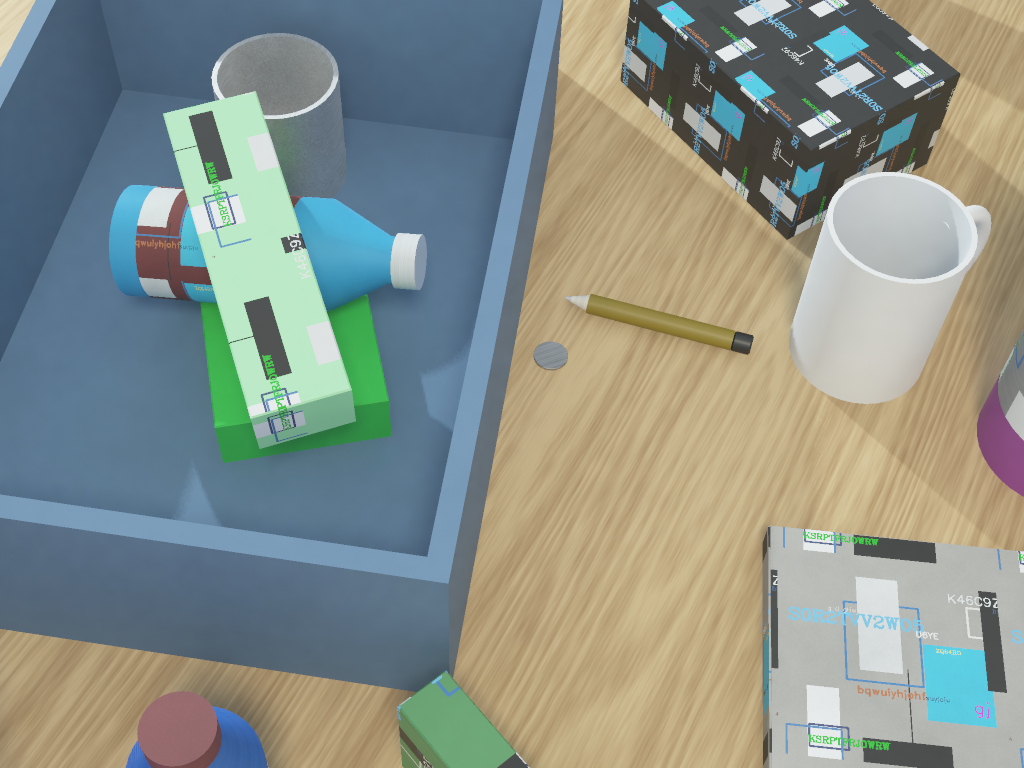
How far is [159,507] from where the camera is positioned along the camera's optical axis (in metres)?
0.763

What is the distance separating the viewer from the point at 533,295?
0.861 metres

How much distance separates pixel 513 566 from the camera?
752 millimetres

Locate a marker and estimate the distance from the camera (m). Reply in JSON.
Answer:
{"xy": [664, 322], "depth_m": 0.838}

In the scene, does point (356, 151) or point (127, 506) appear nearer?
point (127, 506)

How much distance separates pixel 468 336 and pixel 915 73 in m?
0.319

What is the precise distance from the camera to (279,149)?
0.844 metres

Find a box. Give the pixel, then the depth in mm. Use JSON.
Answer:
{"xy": [260, 271], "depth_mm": 695}

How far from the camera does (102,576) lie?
0.656 meters

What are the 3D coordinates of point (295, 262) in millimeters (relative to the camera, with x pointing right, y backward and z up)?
(-106, -698, 60)

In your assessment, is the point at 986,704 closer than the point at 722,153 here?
Yes

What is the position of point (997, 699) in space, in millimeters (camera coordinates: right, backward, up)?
(238, -697, -154)

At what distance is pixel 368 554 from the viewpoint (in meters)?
0.618

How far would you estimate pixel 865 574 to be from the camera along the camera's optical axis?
2.411ft

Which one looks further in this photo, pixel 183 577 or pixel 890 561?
pixel 890 561

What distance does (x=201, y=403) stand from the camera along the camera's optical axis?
80.3 centimetres

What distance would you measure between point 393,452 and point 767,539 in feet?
0.684

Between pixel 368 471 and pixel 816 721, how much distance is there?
27.0cm

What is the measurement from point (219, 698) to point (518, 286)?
0.275m
